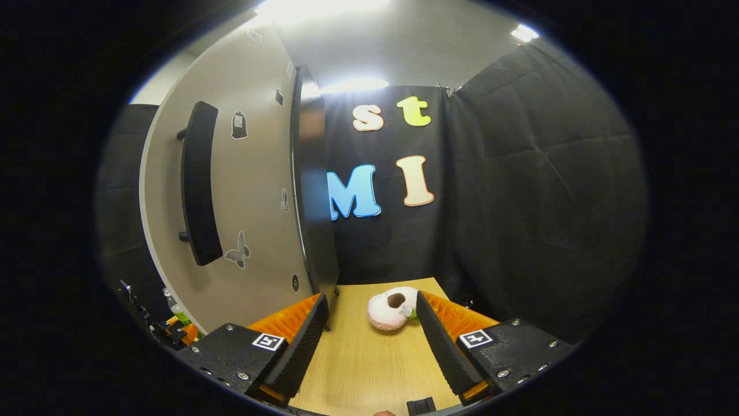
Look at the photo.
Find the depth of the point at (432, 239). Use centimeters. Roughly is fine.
29 cm.

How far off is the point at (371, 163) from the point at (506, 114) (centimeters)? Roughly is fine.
23 cm.

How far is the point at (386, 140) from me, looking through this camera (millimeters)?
301 mm.

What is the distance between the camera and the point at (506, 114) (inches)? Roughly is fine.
6 in.

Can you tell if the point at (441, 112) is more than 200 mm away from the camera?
Yep.

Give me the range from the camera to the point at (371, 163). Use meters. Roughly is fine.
0.30 m.

